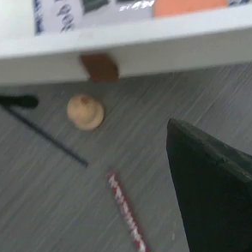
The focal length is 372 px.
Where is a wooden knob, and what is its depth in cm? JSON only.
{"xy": [85, 111], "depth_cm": 40.8}
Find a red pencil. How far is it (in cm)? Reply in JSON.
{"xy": [129, 211], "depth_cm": 39.7}
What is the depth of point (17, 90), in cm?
50.1
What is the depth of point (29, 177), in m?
0.459
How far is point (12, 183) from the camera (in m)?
0.465
